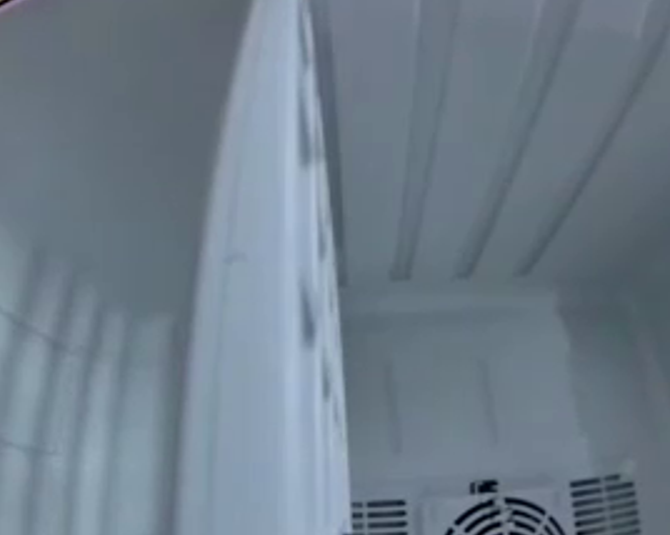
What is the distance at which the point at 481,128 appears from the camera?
14.5 cm

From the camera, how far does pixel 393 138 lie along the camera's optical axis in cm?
14.9

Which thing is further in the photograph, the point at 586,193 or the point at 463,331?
the point at 463,331

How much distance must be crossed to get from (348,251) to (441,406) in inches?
4.13

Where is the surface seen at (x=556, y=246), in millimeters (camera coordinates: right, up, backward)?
(127, 16, -204)

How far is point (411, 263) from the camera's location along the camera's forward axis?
0.21 meters

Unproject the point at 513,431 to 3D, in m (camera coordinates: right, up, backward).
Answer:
(0.107, -0.093, -0.197)

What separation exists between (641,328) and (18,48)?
360 mm

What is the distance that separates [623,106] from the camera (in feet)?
0.43

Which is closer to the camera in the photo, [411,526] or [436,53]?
[436,53]

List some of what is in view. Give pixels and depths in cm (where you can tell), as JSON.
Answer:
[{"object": "shelf", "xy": [261, 451]}, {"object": "round fan vent", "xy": [513, 526], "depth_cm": 16.5}]

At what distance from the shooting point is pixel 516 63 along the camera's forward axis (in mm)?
122

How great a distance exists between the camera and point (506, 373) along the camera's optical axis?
217mm

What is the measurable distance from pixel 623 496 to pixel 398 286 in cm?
19.3

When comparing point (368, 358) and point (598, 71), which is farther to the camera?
point (368, 358)

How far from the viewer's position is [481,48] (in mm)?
119

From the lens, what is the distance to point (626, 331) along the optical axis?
0.23 meters

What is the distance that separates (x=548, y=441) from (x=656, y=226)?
0.14 metres
